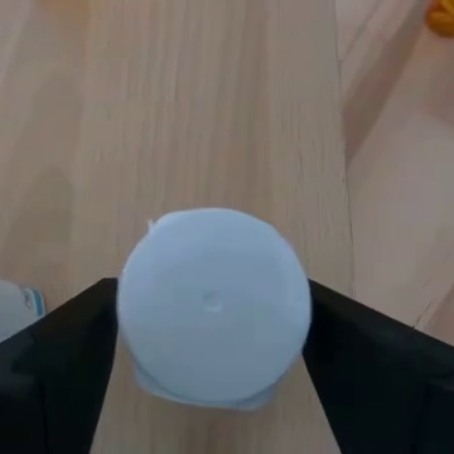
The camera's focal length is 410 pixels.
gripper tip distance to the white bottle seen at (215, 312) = 3 cm
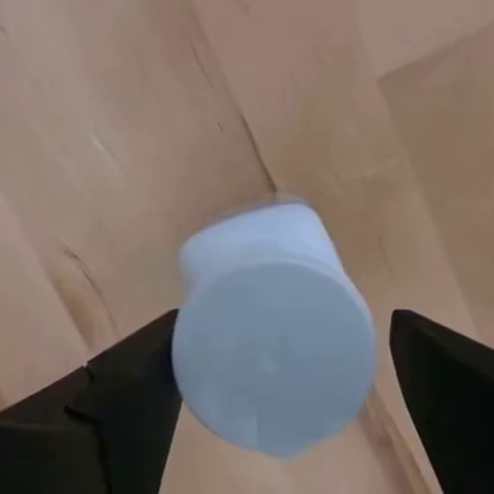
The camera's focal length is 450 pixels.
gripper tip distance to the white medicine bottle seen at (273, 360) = 3 cm
